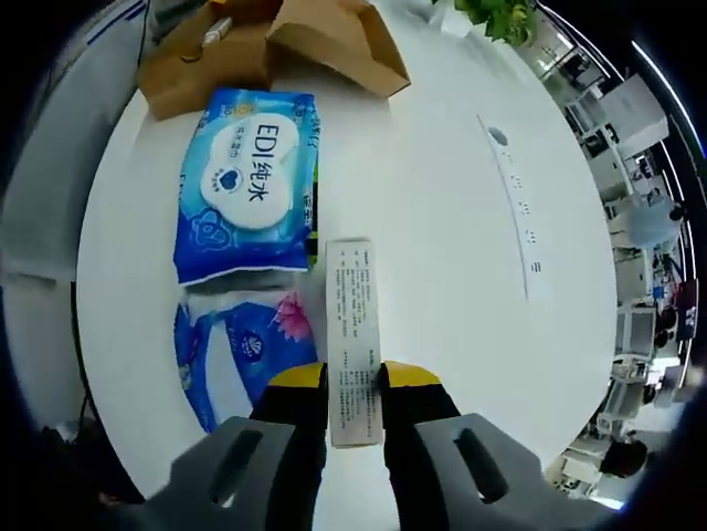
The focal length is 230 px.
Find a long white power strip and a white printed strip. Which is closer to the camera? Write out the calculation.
Long white power strip: at (526, 218), depth ≈ 26.1 cm
White printed strip: at (351, 301), depth ≈ 12.2 cm
Depths: 12.2 < 26.1
Answer: white printed strip
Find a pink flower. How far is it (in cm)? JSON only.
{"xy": [291, 315], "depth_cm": 14.0}
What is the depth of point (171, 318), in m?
0.15
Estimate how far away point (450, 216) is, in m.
0.23
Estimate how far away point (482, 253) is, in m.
0.23
